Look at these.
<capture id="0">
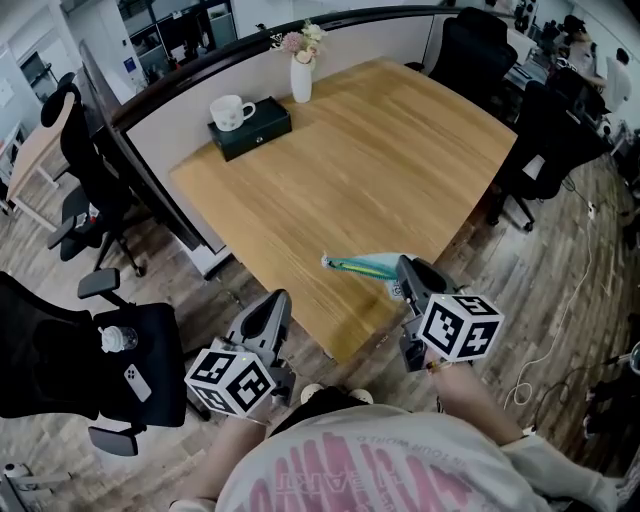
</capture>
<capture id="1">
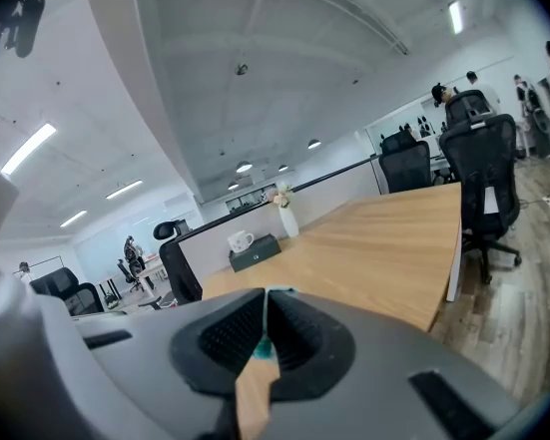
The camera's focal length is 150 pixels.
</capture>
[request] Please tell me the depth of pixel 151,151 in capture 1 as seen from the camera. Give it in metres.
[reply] Approximately 3.05 metres
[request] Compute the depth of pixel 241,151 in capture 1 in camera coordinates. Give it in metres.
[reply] Approximately 4.88 metres
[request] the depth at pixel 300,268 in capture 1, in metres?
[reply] Approximately 0.50 metres
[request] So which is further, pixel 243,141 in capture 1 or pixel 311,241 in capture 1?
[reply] Pixel 243,141 in capture 1
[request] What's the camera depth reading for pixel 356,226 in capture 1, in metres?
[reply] Approximately 0.62 metres
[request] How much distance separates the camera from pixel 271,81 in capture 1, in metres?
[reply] Approximately 2.44 metres
